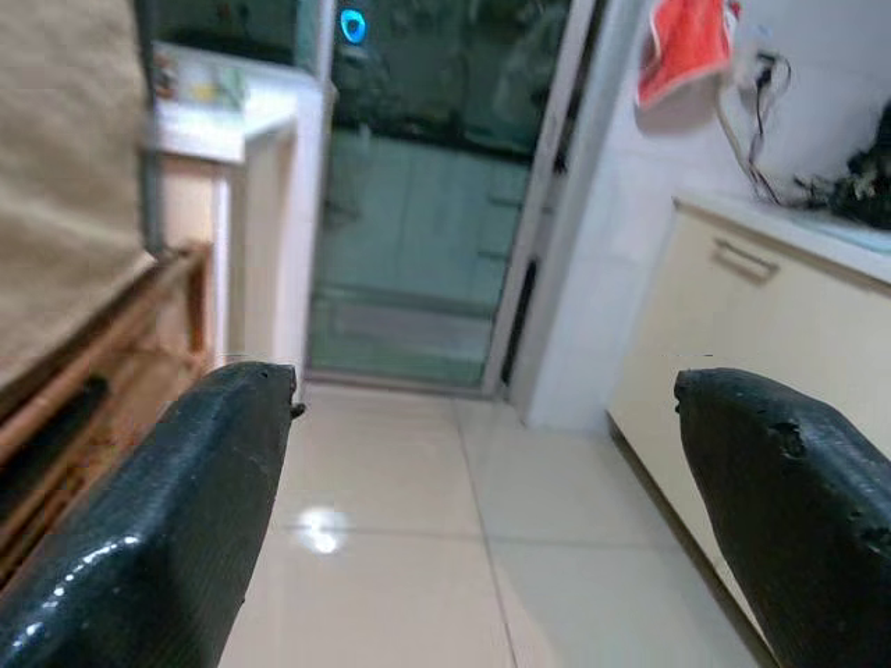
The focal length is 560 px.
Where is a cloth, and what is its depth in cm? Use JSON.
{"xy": [691, 31], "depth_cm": 110.2}
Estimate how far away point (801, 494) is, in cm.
6.9
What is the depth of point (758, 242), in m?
1.055
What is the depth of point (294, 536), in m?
1.036
